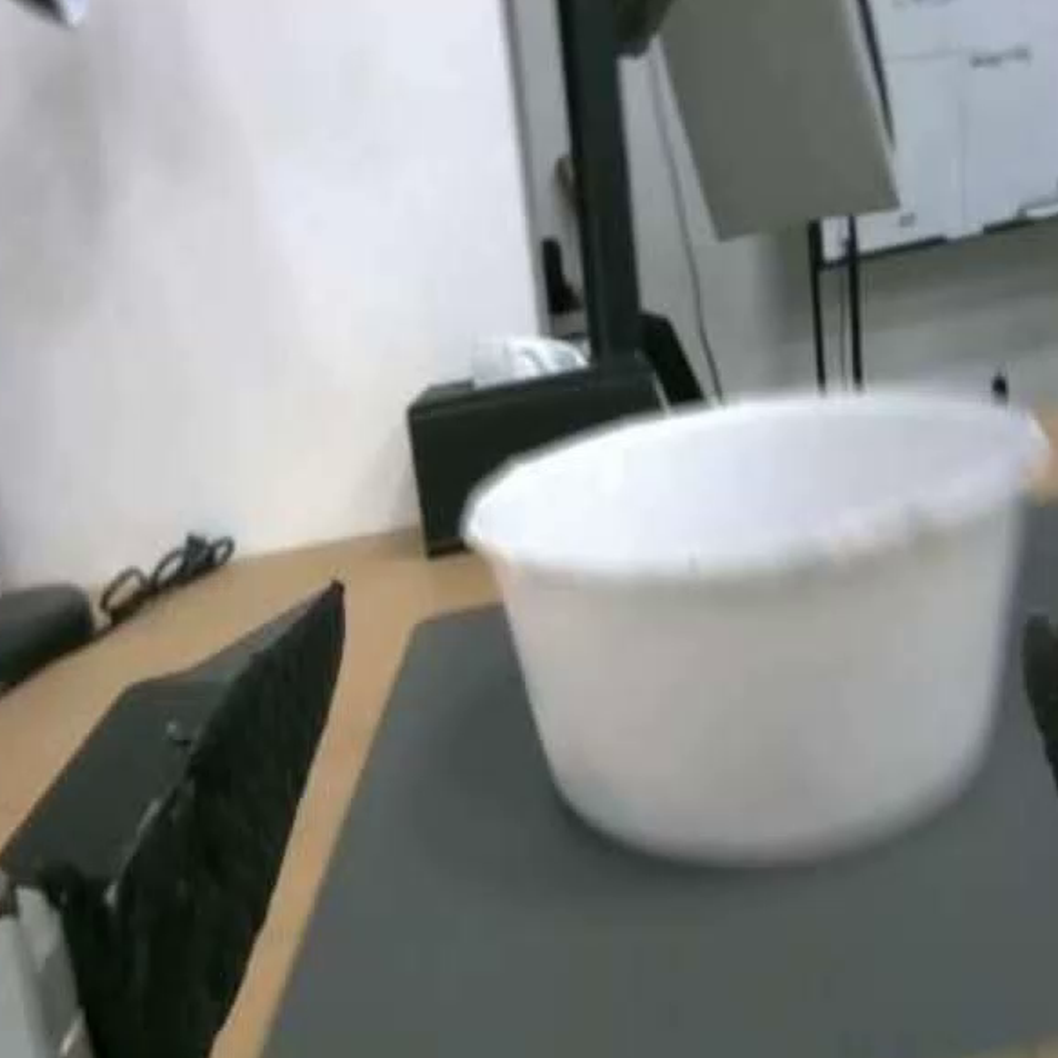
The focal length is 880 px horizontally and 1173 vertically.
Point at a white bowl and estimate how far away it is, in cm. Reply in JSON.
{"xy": [755, 589], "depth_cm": 26.4}
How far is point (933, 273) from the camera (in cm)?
303.4
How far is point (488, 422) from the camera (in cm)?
70.2
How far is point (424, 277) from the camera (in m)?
0.795
